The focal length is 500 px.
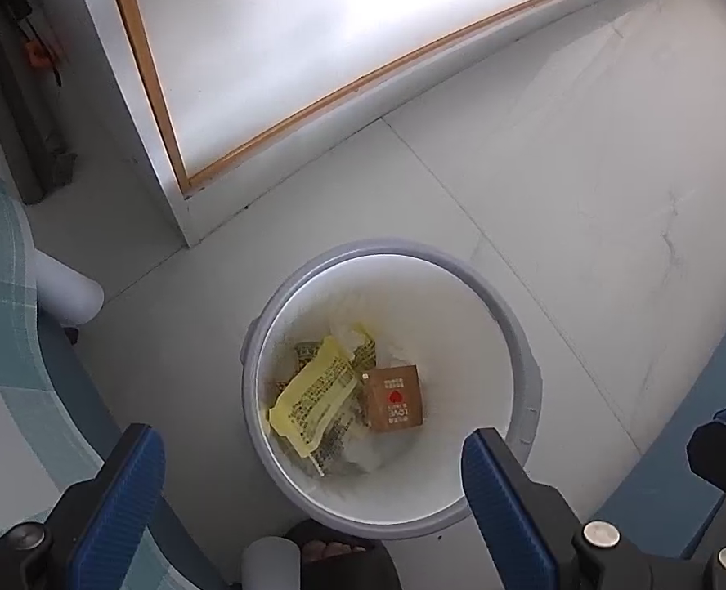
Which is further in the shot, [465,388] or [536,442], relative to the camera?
[536,442]

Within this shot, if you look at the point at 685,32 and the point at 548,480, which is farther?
the point at 685,32

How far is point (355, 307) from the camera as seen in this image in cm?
46.0

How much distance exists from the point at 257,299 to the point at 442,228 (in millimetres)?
229

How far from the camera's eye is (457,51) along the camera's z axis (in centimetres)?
57.1

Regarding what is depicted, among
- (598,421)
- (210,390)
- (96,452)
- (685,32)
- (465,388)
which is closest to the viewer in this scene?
(96,452)

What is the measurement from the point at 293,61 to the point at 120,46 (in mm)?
178

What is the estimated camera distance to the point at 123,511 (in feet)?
0.27

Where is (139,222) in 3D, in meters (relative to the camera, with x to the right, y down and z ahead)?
(-0.253, -0.084, 0.531)

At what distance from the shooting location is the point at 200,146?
38.5 centimetres

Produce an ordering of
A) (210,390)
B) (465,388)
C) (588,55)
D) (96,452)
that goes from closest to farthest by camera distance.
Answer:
(96,452) → (465,388) → (210,390) → (588,55)

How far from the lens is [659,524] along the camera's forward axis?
416 mm

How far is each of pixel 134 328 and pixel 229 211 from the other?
0.16m

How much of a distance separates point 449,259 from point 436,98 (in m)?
0.38

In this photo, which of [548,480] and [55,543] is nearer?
[55,543]

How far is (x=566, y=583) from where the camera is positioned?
0.07 m

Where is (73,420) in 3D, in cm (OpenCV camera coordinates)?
(-19.0, 8.4, 28.8)

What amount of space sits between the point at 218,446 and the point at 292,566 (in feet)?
0.51

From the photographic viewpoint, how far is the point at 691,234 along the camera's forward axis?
666mm

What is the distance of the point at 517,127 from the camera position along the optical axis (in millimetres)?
646

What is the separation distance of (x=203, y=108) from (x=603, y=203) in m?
0.55

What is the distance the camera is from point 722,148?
0.74m

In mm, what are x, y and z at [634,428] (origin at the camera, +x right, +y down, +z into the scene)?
(356, 168, 570)
